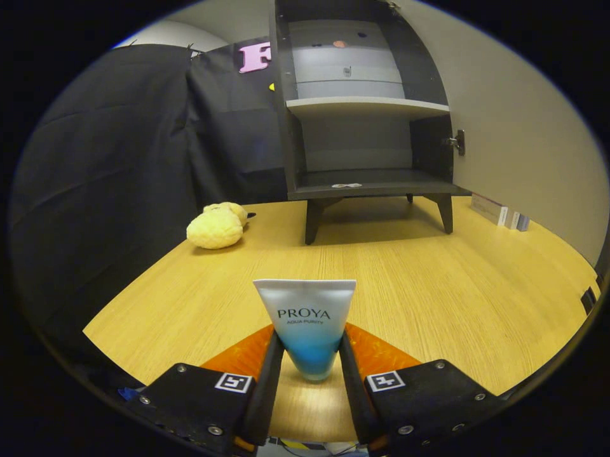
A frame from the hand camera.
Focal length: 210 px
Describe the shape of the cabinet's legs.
The cabinet's legs are angled and taper toward the bottom.
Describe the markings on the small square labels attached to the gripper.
They have black-and-white blocky patterns that look like fiducial markers.
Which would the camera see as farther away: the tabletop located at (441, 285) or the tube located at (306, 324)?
the tabletop
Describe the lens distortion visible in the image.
Strong fisheye distortion with dark corners
